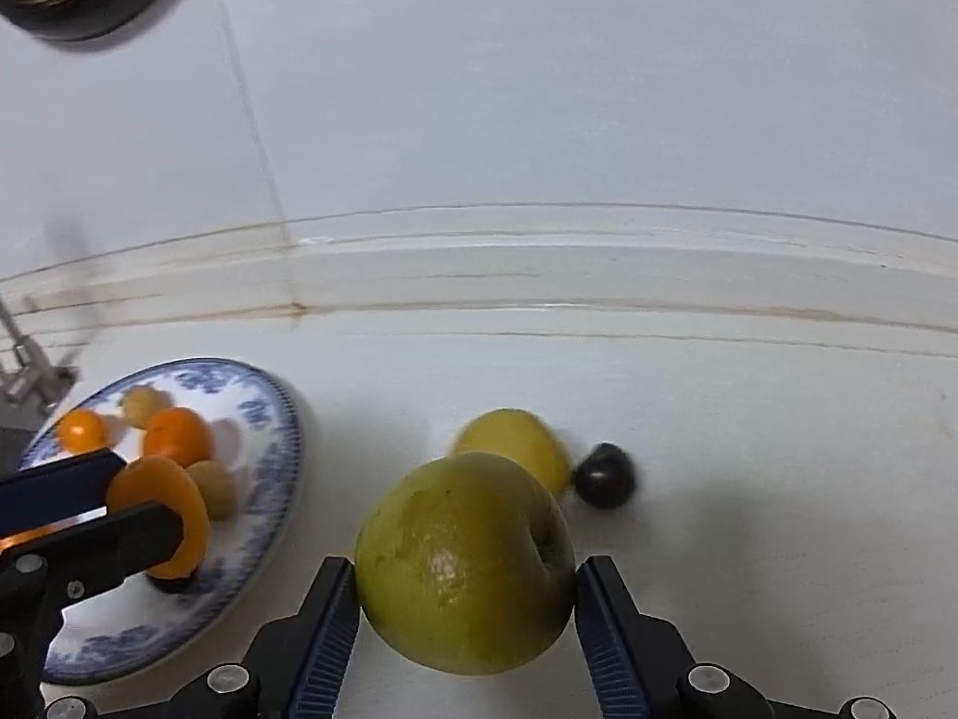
Estimate the large green pear seen at (466,562)'s real width, not how big it looks in the image. In millimetres, please. Format: JSON
Answer:
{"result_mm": 45}
How far is the large green pear seen at (466,562) from me, looking through this camera, in millimetres? Format: JSON
Answer:
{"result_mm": 103}
